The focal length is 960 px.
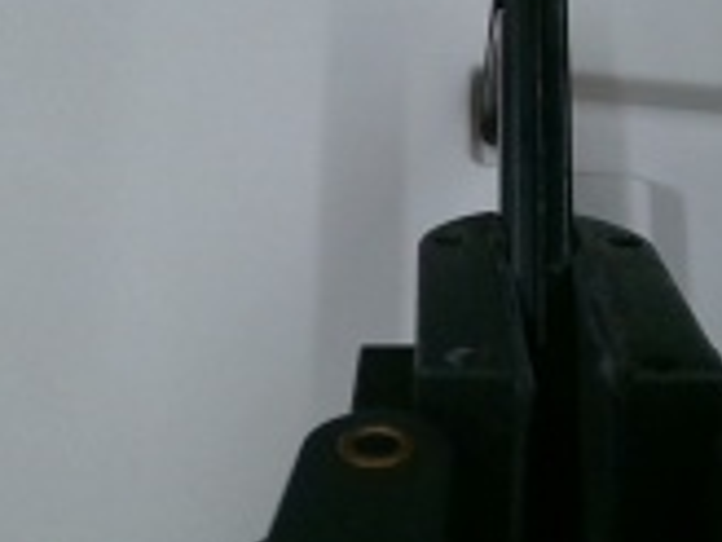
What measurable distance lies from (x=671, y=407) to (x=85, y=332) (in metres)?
0.088

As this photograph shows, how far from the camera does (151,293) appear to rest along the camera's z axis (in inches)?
5.52

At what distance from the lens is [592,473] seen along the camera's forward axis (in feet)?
0.264

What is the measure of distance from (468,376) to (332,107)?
0.300 ft

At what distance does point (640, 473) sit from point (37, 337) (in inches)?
3.48

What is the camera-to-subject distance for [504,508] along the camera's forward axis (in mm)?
78

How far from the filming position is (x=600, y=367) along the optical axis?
0.079 meters

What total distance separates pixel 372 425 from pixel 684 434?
2.4cm

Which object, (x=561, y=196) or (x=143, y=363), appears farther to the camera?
(x=143, y=363)

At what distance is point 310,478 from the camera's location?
6.9 centimetres

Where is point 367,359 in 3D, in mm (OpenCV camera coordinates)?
(1, 9, 94)

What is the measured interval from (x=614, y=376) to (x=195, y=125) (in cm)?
9.6

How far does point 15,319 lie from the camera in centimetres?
13.4

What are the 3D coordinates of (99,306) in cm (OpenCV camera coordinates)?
(-3.6, 0.5, 13.8)

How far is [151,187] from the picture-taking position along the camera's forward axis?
0.484ft

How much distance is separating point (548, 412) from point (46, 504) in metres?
0.068

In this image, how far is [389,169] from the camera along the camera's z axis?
6.16 inches

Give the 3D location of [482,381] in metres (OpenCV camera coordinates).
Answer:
(0.010, 0.009, 0.076)

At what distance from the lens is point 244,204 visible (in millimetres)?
149

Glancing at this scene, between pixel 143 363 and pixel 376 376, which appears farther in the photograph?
pixel 143 363
